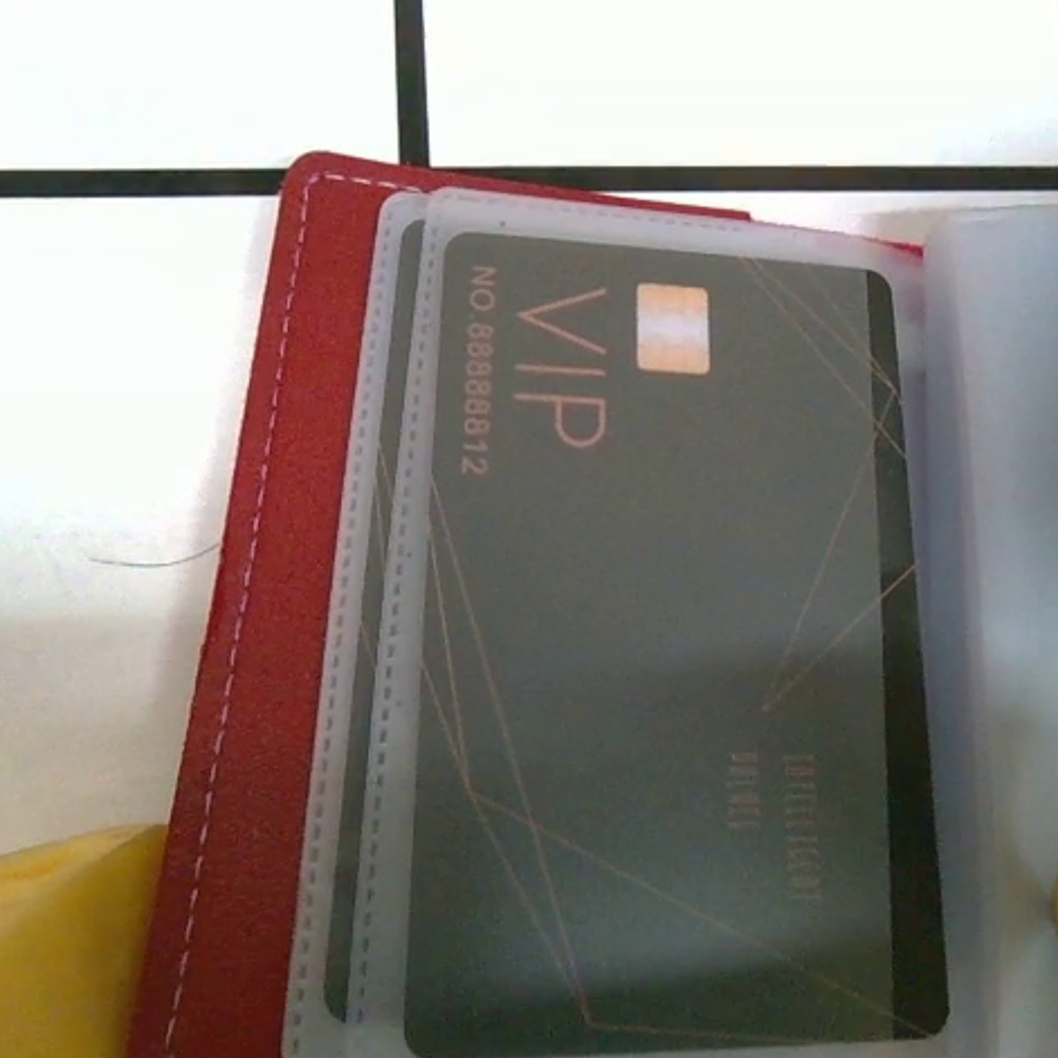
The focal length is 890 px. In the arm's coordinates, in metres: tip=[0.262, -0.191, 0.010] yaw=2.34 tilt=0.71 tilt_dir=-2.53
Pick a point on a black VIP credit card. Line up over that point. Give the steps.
Black VIP credit card: pixel (672, 843)
Going straight down, the gripper lands at: (620, 867)
Offset right in the image: about 0.004 m
Offset up in the image: about 0.003 m
Image right, in the arm's axes = (cos(yaw), sin(yaw)) = (cos(2.34), sin(2.34)) = (-0.696, 0.718)
Image up, in the arm's axes = (-sin(yaw), cos(yaw)) = (-0.718, -0.696)
Move = offset right * image right + offset up * image up = 0.004 * (-0.696, 0.718) + 0.003 * (-0.718, -0.696) = (-0.005, 0.001) m
Goal = tip + move = (0.262, -0.191) + (-0.005, 0.001) = (0.257, -0.190) m
Length of the move = sqrt((-0.005)^2 + 0.001^2) = 0.005 m
Lined up before the move (within 0.02 m)? 0.005 < 0.02, so yes
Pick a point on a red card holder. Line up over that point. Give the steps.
Red card holder: pixel (219, 942)
Going straight down, the gripper lands at: (620, 867)
Offset right in the image: about -0.040 m
Offset up in the image: about -0.007 m
Image right, in the arm's axes = (cos(yaw), sin(yaw)) = (cos(2.34), sin(2.34)) = (-0.696, 0.718)
Image up, in the arm's axes = (-sin(yaw), cos(yaw)) = (-0.718, -0.696)
Move = offset right * image right + offset up * image up = -0.040 * (-0.696, 0.718) + (-0.007) * (-0.718, -0.696) = (0.033, -0.024) m
Goal = tip + move = (0.262, -0.191) + (0.033, -0.024) = (0.295, -0.215) m
Length of the move = sqrt(0.033^2 + (-0.024)^2) = 0.041 m
Lined up before the move (within 0.02 m)? 0.041 >= 0.02, so no
